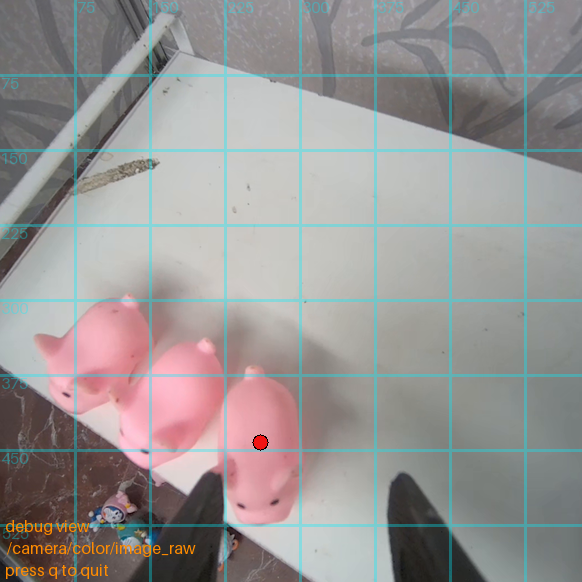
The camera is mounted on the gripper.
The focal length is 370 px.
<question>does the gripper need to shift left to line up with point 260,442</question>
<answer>yes</answer>
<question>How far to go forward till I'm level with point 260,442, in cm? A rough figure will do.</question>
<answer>3 centimetres</answer>
